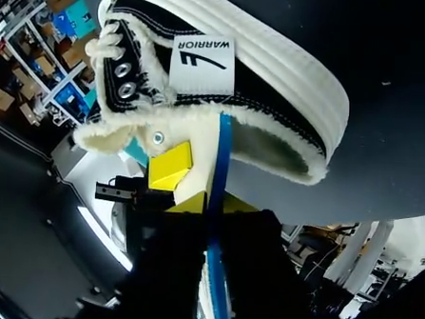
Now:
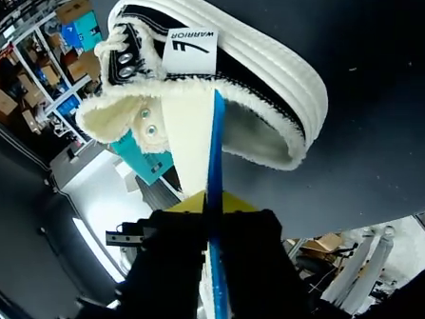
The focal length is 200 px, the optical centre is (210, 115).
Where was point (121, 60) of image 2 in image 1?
[118, 73]
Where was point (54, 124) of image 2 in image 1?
[53, 113]
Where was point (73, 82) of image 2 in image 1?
[69, 70]
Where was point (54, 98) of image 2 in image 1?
[51, 88]
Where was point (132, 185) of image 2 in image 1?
[134, 167]
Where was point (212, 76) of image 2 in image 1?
[231, 100]
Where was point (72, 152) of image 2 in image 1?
[73, 140]
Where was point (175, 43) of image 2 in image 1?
[183, 55]
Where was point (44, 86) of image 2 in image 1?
[39, 77]
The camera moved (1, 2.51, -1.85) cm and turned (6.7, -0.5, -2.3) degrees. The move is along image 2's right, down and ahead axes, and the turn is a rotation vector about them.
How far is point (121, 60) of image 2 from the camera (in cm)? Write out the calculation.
In image 1: (118, 73)
Lens distortion: too large to triangulate
Depth: about 13.4 cm
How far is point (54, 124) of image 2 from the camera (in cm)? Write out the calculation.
In image 1: (53, 113)
Lens distortion: too large to triangulate
Depth: about 261.6 cm
